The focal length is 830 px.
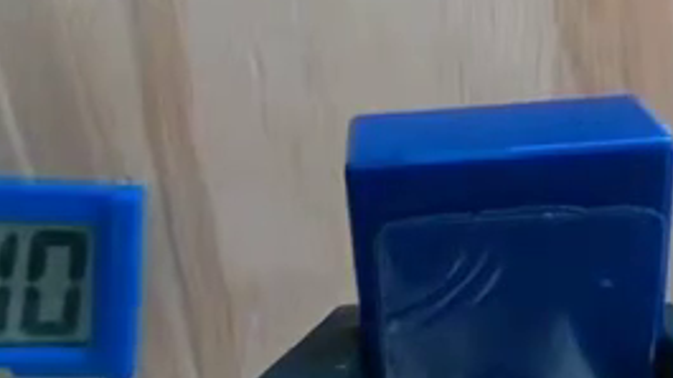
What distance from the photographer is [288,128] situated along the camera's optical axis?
0.541 feet

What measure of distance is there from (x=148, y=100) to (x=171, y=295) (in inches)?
1.48

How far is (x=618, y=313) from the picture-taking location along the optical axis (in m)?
0.08

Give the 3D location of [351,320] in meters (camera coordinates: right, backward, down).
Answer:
(0.002, -0.100, 0.016)

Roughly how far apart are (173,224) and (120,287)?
20 millimetres

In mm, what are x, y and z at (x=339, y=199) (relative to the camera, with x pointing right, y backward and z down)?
(1, -168, 2)

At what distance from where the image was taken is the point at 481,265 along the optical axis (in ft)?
0.27

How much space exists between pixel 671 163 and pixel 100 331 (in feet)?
0.34

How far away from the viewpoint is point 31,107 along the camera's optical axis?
157 mm

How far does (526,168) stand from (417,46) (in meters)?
0.09

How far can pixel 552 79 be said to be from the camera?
173mm

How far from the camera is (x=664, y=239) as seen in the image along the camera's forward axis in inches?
3.18

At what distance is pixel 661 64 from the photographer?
0.18 m

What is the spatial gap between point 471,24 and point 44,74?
0.270 ft

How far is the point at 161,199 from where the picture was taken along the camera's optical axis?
0.532 ft

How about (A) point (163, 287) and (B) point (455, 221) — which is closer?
(B) point (455, 221)

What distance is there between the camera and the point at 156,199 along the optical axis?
0.16 meters

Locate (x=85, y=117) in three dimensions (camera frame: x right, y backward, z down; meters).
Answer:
(-0.045, -0.159, -0.013)

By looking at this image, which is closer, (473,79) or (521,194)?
(521,194)
